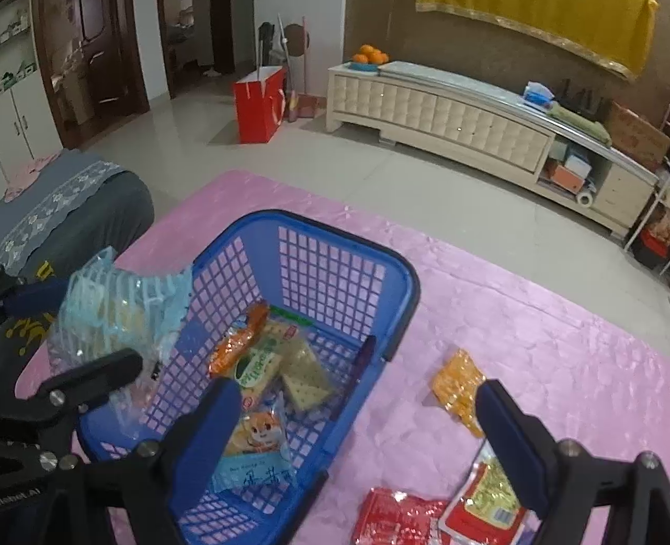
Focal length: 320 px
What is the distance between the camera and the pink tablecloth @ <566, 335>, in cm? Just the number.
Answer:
34.3
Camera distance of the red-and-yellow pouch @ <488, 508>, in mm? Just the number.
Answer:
214
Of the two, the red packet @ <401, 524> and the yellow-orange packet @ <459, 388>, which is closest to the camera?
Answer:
red packet
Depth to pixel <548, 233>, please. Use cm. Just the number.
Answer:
115.7
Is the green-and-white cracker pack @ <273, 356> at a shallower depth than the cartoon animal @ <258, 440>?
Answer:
no
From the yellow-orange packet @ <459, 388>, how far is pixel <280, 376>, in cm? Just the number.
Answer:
18.4
